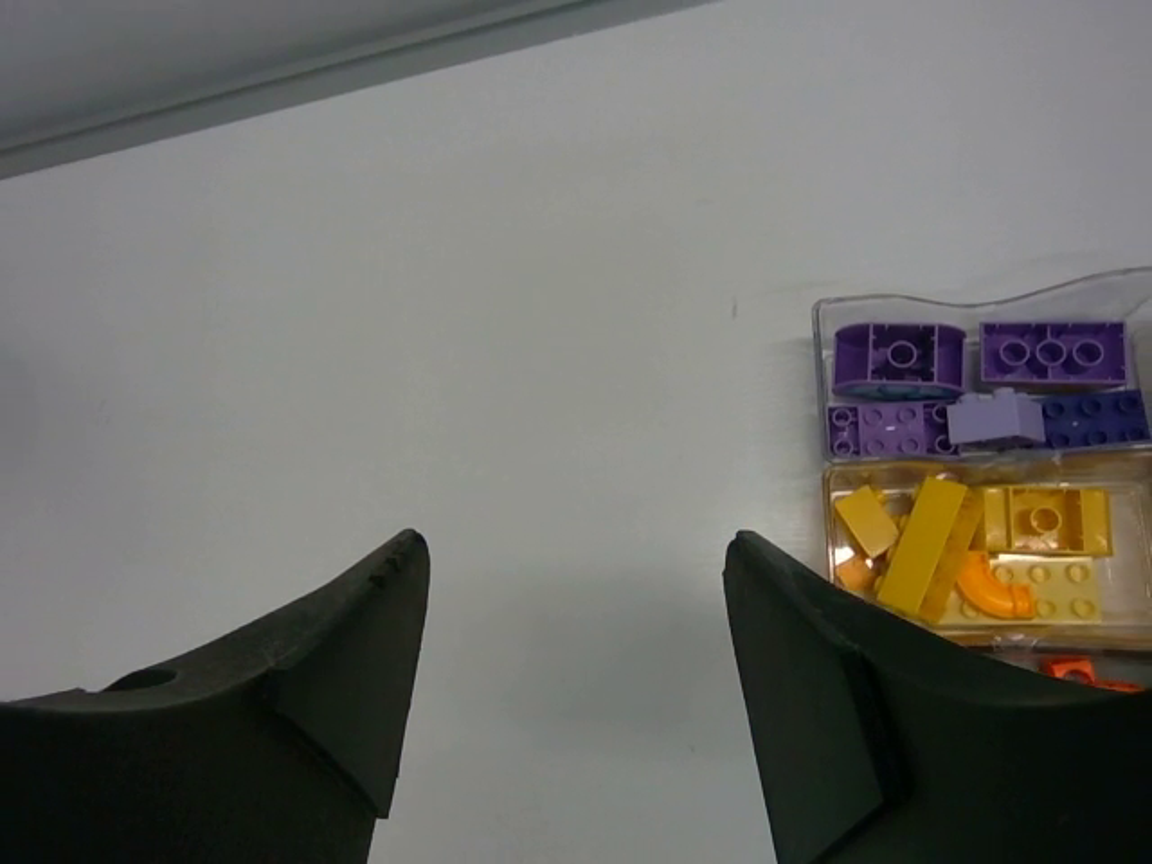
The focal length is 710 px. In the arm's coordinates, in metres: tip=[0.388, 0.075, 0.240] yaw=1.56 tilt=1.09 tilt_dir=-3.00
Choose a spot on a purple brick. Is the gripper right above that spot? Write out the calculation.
Purple brick: pixel (1005, 418)
Going straight down, the gripper lands at: (710, 578)
Offset right in the image ≈ 0.142 m
Offset up in the image ≈ 0.068 m
Image right, in the arm's axes = (cos(yaw), sin(yaw)) = (cos(1.56), sin(1.56)) = (0.011, 1.000)
Image up, in the arm's axes = (-sin(yaw), cos(yaw)) = (-1.000, 0.011)
Move = offset right × image right + offset up × image up = 0.142 × (0.011, 1.000) + 0.068 × (-1.000, 0.011) = (-0.066, 0.143) m
Target = tip + move = (0.388, 0.075) + (-0.066, 0.143) = (0.322, 0.218) m
Length of the move = √((-0.066)² + 0.143²) = 0.157 m
Lined up (within 0.02 m)? 0.157 ≥ 0.02, so no
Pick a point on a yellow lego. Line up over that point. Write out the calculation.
Yellow lego: pixel (873, 531)
Going straight down, the gripper lands at: (710, 578)
Offset right in the image ≈ 0.083 m
Offset up in the image ≈ 0.019 m
Image right, in the arm's axes = (cos(yaw), sin(yaw)) = (cos(1.56), sin(1.56)) = (0.011, 1.000)
Image up, in the arm's axes = (-sin(yaw), cos(yaw)) = (-1.000, 0.011)
Move = offset right × image right + offset up × image up = 0.083 × (0.011, 1.000) + 0.019 × (-1.000, 0.011) = (-0.018, 0.083) m
Target = tip + move = (0.388, 0.075) + (-0.018, 0.083) = (0.370, 0.158) m
Length of the move = √((-0.018)² + 0.083²) = 0.085 m
Lined up to begin with (within 0.02 m)? 0.085 ≥ 0.02, so no
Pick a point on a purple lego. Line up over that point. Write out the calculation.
Purple lego: pixel (1037, 355)
Going straight down, the gripper lands at: (710, 578)
Offset right in the image ≈ 0.167 m
Offset up in the image ≈ 0.103 m
Image right, in the arm's axes = (cos(yaw), sin(yaw)) = (cos(1.56), sin(1.56)) = (0.011, 1.000)
Image up, in the arm's axes = (-sin(yaw), cos(yaw)) = (-1.000, 0.011)
Move = offset right × image right + offset up × image up = 0.167 × (0.011, 1.000) + 0.103 × (-1.000, 0.011) = (-0.101, 0.168) m
Target = tip + move = (0.388, 0.075) + (-0.101, 0.168) = (0.287, 0.243) m
Length of the move = √((-0.101)² + 0.168²) = 0.196 m
Lined up to begin with (within 0.02 m)? 0.196 ≥ 0.02, so no
